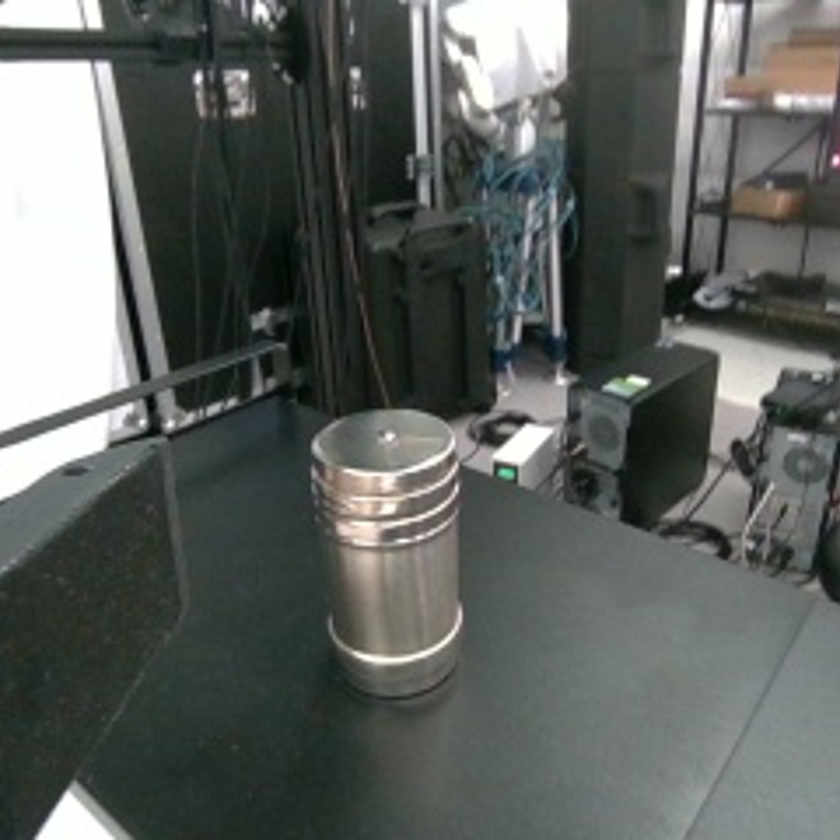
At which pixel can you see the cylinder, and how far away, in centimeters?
(393,547), 20.7cm
